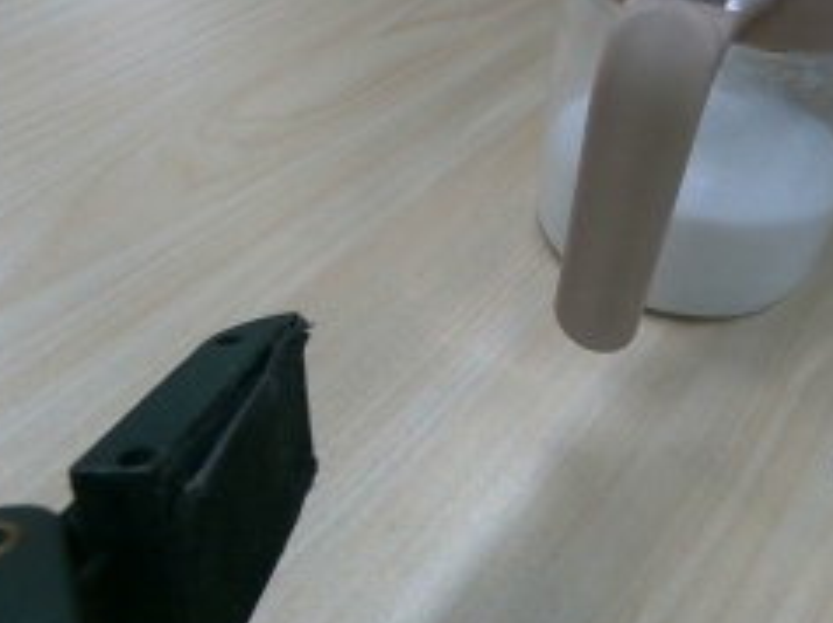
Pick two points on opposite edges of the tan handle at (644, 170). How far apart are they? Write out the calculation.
True span ≈ 1.8 cm
Edge pixels: (583, 148), (681, 184)
Apparent span = √((681 − 583)² + (184 − 148)²) = 104 px
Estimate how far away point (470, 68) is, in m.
0.265
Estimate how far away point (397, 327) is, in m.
0.185
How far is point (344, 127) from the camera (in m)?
0.237
